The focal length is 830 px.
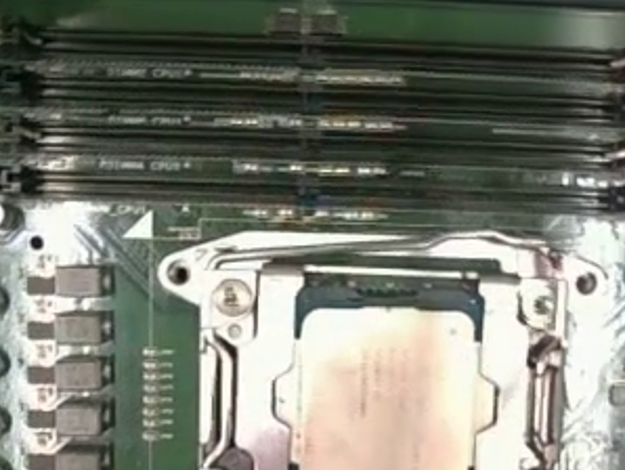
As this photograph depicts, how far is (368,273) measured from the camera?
0.190 m

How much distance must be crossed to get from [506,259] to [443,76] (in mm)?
44

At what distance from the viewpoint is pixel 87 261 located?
19.1 centimetres

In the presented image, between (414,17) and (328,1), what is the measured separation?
20mm

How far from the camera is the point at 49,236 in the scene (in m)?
0.192

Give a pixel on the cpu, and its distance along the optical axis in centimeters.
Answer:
(382, 389), 18.6 centimeters

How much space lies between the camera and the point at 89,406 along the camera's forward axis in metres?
0.184

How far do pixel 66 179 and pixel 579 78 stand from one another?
0.390 ft

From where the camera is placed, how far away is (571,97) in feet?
0.638

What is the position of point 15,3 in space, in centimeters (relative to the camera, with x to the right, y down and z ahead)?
(-6.6, -5.1, 19.3)

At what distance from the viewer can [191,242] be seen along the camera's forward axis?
193 millimetres

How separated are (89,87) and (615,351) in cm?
13.7

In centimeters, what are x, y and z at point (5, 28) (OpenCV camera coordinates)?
(-6.4, -4.2, 17.9)

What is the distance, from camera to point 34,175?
18.7cm

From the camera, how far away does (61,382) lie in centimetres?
18.4
